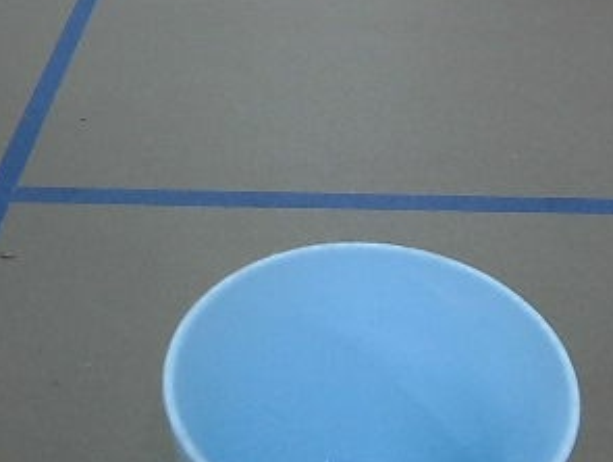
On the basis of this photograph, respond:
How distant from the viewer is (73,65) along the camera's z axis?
1.429ft

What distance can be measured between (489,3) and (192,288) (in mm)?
293

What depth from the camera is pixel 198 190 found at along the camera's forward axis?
1.192 feet

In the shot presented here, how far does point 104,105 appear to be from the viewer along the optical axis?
410 millimetres

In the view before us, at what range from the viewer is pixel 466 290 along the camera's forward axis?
0.214 m

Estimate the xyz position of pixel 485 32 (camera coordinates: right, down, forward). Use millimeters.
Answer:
(94, -104, 495)

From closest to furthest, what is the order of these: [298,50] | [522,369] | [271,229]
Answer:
[522,369], [271,229], [298,50]

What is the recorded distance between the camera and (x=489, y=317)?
21.2cm

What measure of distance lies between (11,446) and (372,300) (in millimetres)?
108

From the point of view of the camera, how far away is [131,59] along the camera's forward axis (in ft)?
1.460

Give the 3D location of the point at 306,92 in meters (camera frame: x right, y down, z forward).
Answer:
(0.000, -0.062, 0.430)

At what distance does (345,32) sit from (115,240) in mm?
200

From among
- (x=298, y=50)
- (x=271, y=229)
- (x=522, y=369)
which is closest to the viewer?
(x=522, y=369)

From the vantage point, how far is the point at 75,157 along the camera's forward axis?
0.376m

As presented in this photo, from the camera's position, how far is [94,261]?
326 millimetres

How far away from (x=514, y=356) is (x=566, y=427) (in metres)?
0.026

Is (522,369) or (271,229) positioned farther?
(271,229)

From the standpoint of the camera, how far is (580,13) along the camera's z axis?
525mm

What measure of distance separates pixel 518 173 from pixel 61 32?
0.229 meters

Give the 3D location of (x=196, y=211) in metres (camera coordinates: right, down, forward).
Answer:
(-0.040, -0.007, 0.352)

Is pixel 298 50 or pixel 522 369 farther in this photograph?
pixel 298 50
